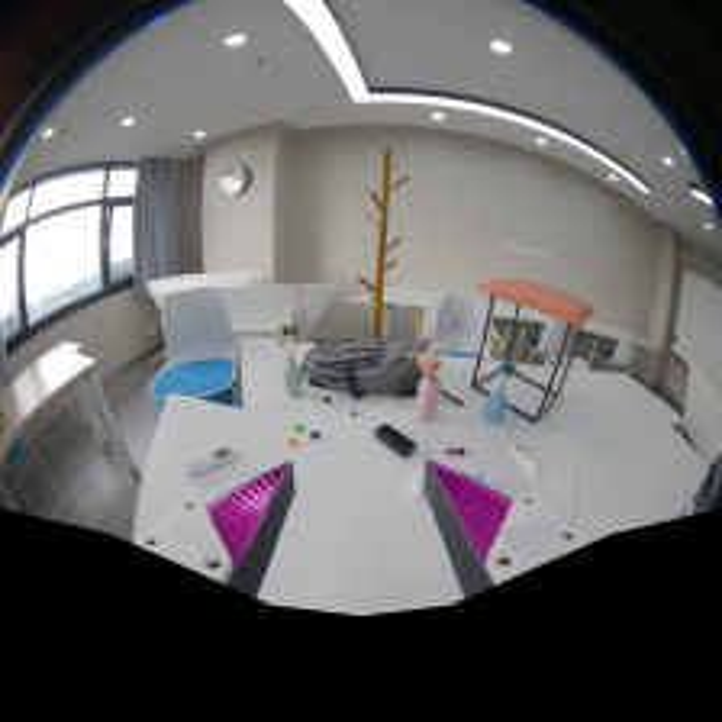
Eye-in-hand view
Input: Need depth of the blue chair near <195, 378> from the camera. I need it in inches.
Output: 46.6
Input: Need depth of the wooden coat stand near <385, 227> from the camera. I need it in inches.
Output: 55.0
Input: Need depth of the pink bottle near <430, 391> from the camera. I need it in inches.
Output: 35.3
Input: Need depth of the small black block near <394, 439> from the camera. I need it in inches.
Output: 31.8
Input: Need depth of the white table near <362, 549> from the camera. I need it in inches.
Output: 19.7
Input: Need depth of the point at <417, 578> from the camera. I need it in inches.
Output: 17.0
